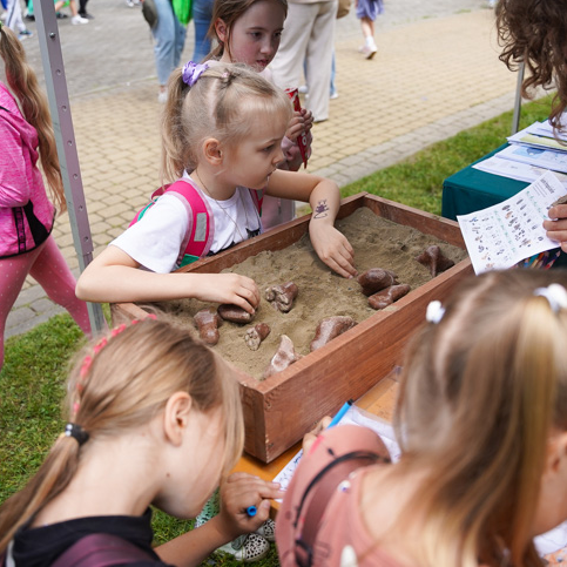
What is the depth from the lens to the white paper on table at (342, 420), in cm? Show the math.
Opposite edges: (272, 479), (399, 447)
True span across the line of sight ≈ 30.0 cm
Span in the image = sqrt((399 - 272)^2 + (479 - 447)^2) = 131 px
Focal length ≈ 680 px
Depth = focal length * true span / span in the image = 680 * 30.0 / 131 = 155.7 cm
